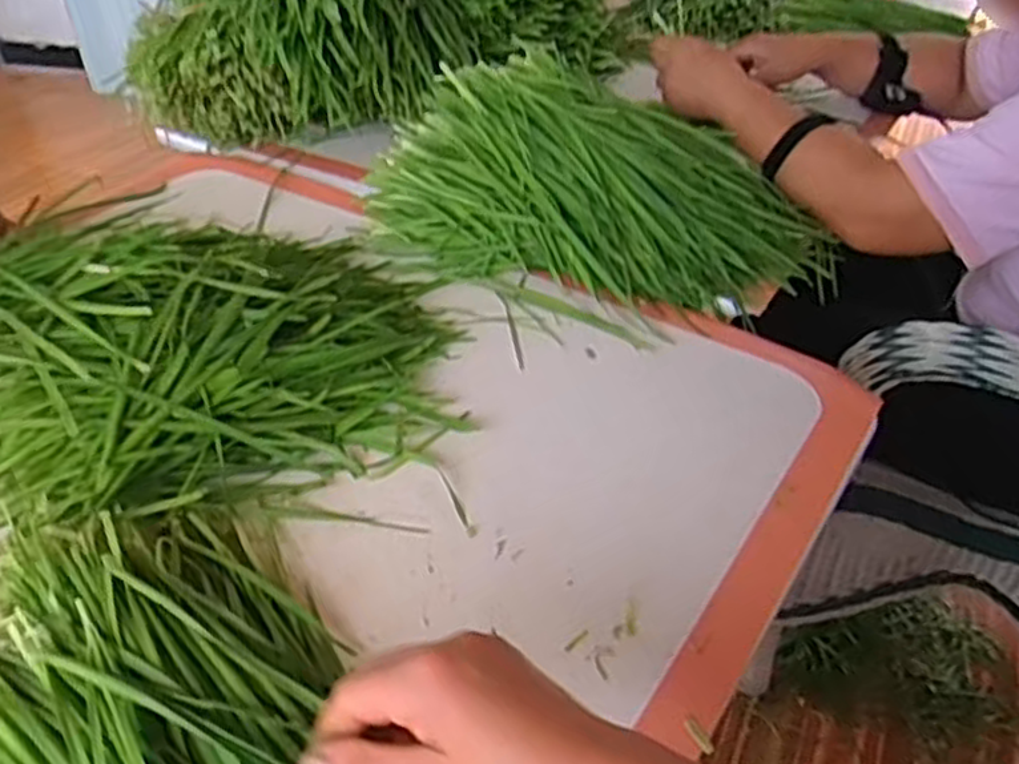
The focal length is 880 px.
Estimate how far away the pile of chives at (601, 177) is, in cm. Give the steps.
Endpoints: (369, 180), (832, 240)
Real size ≈ 43.7 cm
Size in the image = √((832 - 369)² + (240 - 180)²) = 467 px
Distance = focal length × real size / size in the image = 880 × 43.7 / 467 = 82.3 cm
